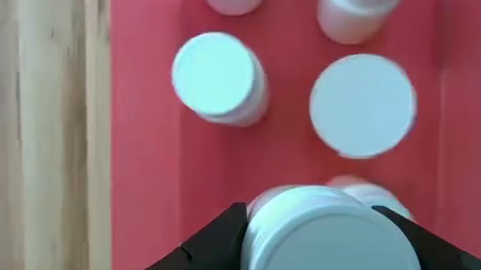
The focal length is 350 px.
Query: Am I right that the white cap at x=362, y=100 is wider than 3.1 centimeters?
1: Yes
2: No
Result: 1
